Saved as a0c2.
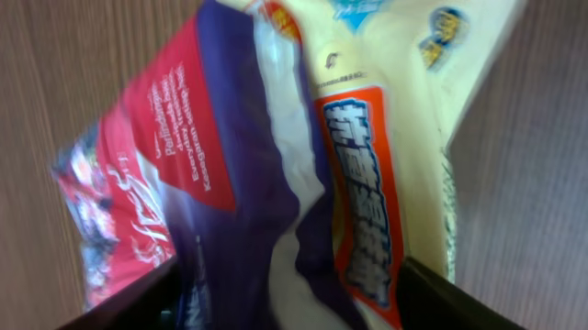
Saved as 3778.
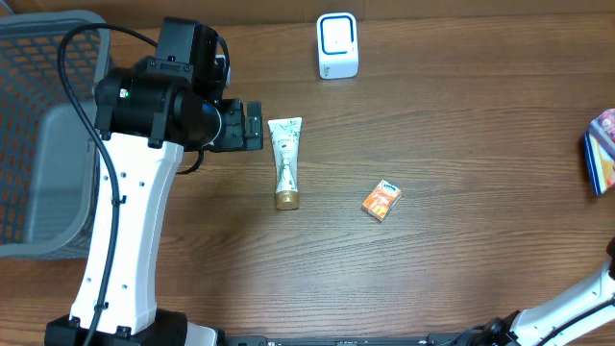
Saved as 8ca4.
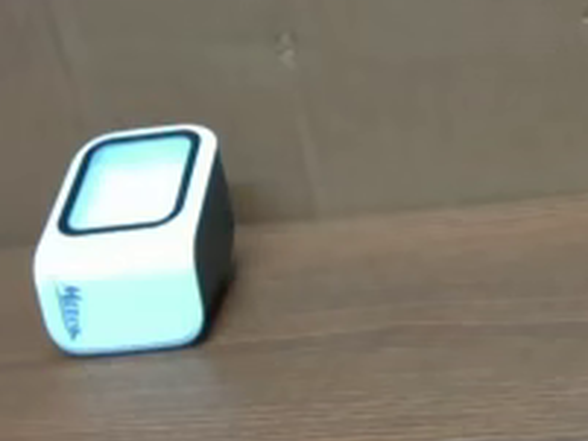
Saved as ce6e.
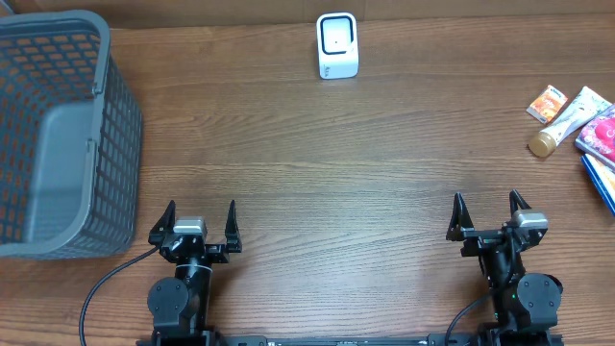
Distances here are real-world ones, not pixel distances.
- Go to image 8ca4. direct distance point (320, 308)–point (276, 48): 184 millimeters
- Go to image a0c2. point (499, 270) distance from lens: 149 millimeters
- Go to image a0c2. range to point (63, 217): 258 millimeters
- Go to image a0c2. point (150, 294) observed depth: 70 millimeters
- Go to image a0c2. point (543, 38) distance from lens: 123 millimeters
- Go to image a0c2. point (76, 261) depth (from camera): 266 millimeters
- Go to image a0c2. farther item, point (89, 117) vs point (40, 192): point (40, 192)
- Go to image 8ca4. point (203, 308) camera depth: 530 millimeters
